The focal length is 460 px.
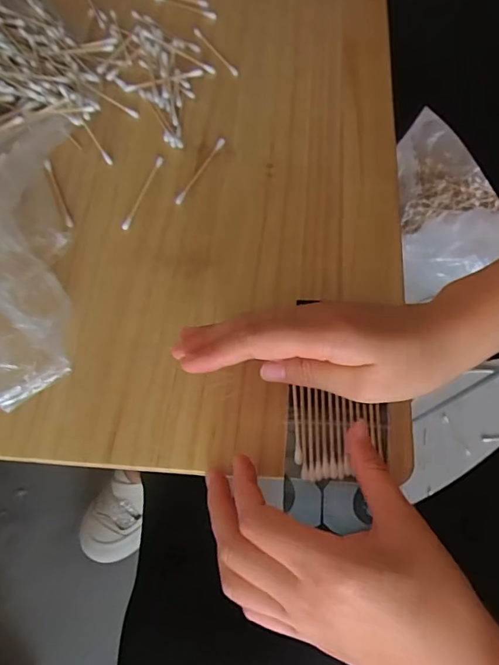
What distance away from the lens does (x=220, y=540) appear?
23.8 centimetres

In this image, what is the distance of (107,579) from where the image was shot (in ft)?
2.409

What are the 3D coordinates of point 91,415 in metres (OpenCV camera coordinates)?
(-0.103, 0.054, 0.297)

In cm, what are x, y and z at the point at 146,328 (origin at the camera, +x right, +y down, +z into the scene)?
(-7.2, -0.3, 32.1)

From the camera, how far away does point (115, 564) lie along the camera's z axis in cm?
73.3

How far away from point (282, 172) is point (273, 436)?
20.8cm

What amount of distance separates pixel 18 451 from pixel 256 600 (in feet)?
0.567

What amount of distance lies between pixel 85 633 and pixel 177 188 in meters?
0.706

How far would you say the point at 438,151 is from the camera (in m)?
1.001

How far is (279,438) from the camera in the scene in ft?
0.945

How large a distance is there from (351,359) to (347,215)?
0.491 ft

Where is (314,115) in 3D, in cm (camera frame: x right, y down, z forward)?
(5.6, -18.6, 39.1)

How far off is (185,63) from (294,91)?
103 millimetres

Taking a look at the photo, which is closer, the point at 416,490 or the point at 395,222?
the point at 395,222

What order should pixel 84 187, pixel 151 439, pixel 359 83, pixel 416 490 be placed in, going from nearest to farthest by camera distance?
pixel 151 439 < pixel 84 187 < pixel 359 83 < pixel 416 490

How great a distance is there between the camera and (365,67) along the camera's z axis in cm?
41.3

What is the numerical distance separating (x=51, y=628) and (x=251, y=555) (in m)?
0.664

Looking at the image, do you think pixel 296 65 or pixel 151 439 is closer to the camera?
pixel 151 439

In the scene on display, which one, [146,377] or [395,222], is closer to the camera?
[146,377]

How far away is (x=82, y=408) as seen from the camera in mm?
299

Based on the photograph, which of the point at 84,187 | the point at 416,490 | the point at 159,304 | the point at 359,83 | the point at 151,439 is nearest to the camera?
the point at 151,439

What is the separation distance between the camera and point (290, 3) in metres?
0.446

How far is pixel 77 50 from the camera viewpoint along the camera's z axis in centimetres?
40.9
